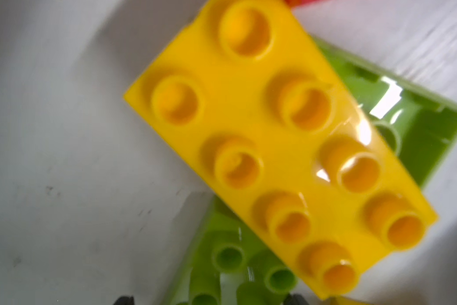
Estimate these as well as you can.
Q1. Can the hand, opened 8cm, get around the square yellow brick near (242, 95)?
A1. Yes

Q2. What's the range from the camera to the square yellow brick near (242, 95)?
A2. 0.055m

